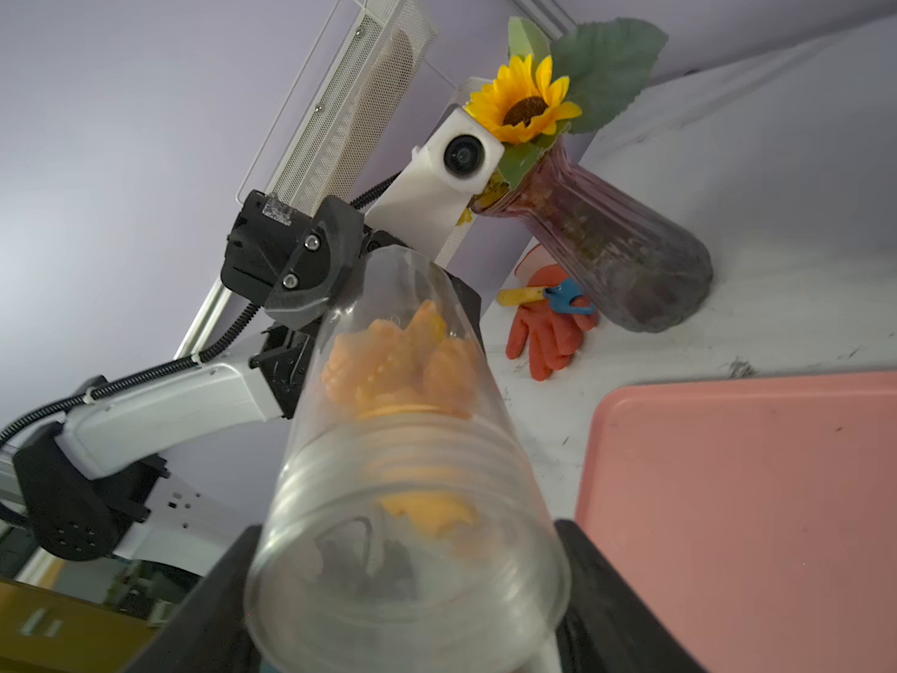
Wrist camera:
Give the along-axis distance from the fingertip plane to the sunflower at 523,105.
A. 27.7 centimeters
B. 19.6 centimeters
A
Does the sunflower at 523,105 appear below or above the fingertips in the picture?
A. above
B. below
A
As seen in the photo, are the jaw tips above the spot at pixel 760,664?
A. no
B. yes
B
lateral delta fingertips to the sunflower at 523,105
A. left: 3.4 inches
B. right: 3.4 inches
B
